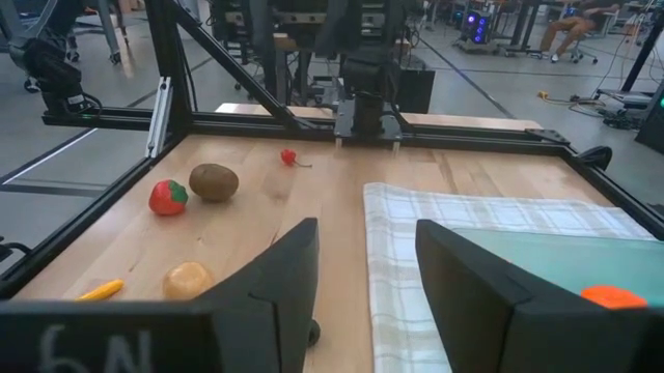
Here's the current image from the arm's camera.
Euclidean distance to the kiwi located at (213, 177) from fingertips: 0.372 m.
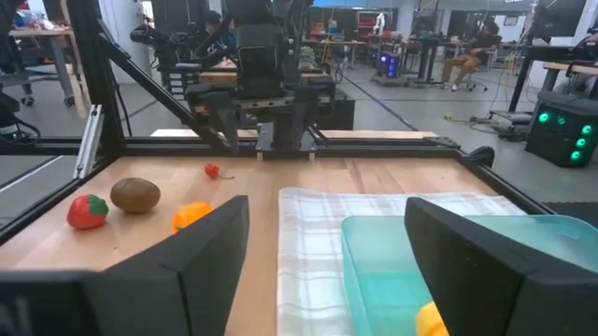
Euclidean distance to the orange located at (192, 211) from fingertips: 0.286 m.
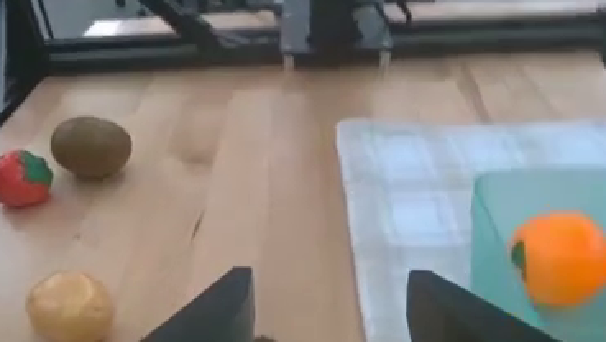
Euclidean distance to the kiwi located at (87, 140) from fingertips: 0.368 m.
